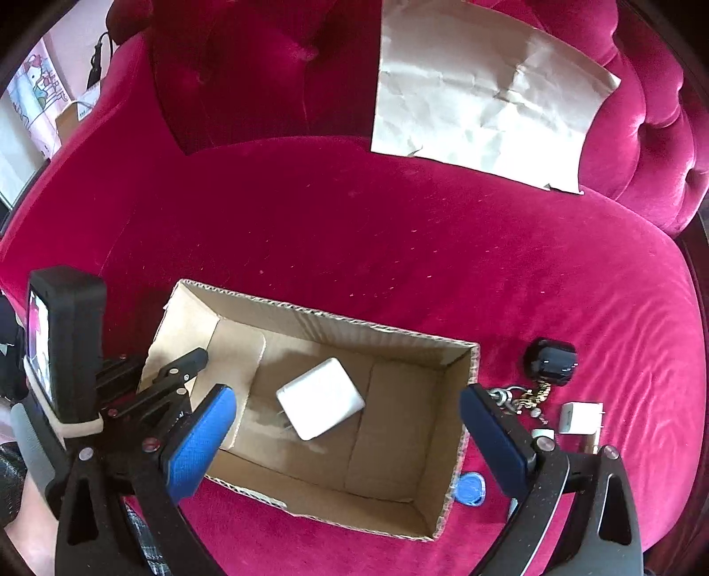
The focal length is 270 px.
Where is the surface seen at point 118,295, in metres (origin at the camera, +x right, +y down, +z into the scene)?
(-0.291, -0.011, 0.244)

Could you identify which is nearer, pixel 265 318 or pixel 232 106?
pixel 265 318

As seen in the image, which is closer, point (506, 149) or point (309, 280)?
point (309, 280)

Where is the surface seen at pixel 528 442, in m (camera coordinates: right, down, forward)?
(0.056, 0.044, 0.066)

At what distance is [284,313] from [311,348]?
0.049 m

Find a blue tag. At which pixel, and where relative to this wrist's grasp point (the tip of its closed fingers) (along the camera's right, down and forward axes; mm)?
[471, 488], offset (90, 105, 31)

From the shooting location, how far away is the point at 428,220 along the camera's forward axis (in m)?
0.255

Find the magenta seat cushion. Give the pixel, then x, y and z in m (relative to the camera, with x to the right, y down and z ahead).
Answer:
(377,248), at (0.022, -0.051, 0.246)

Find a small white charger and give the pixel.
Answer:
(581, 418)

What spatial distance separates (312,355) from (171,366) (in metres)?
0.112

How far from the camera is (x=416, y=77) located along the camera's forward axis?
0.239 meters

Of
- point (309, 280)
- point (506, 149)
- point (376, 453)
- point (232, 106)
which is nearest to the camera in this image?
point (376, 453)

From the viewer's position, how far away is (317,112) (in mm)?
316

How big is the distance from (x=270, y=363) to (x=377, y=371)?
0.279ft

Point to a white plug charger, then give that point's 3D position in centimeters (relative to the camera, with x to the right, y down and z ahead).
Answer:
(321,404), at (-1.8, 5.9, 15.3)

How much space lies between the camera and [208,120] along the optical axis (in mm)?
329

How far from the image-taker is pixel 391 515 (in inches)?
5.24

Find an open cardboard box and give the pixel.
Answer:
(461, 390)

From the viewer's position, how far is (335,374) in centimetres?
15.7

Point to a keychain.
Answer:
(523, 399)

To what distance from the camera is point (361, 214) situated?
0.864ft

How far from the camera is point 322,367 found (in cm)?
15.8

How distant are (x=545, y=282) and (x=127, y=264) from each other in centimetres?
48.9
